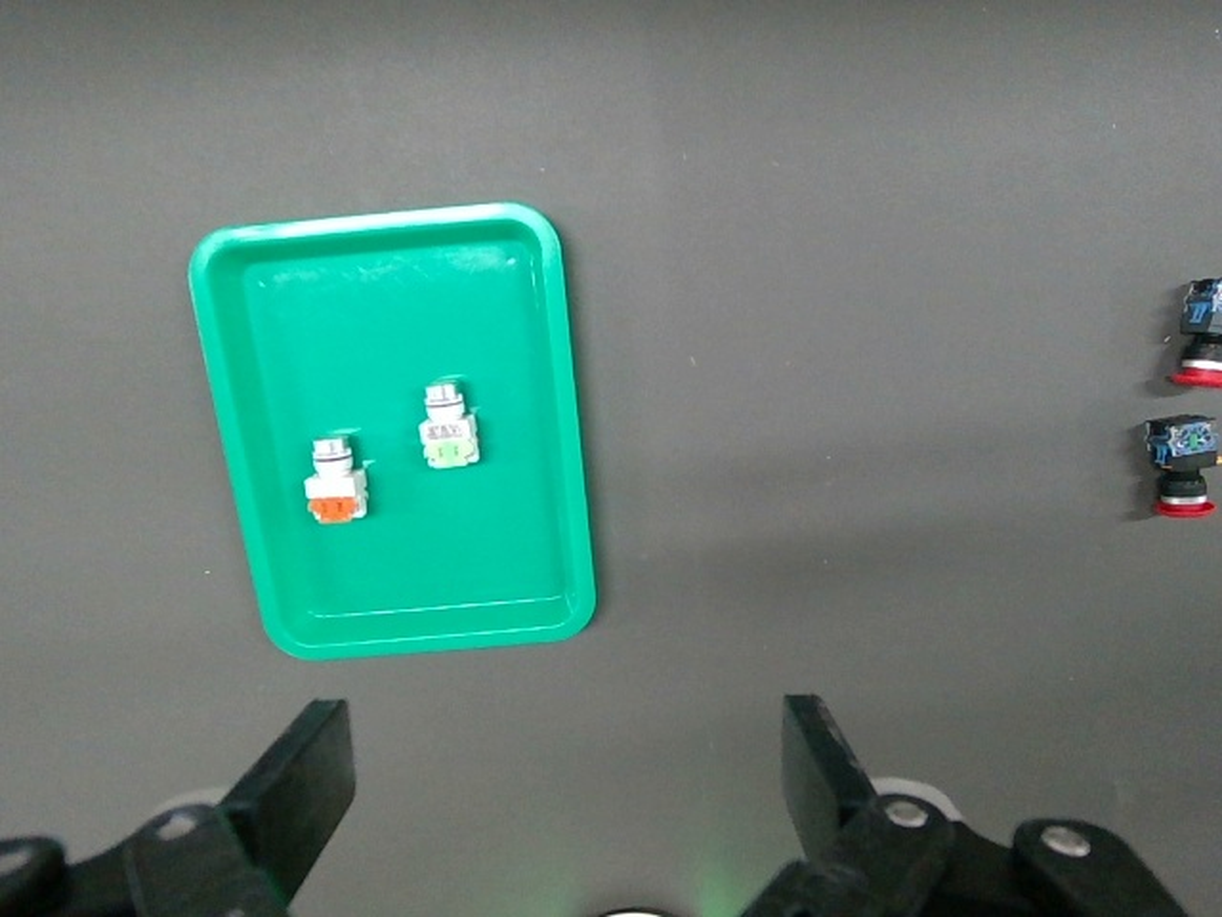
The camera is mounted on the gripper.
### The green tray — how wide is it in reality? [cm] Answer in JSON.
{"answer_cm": 26.2}

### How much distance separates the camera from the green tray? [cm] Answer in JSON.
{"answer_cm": 54.9}

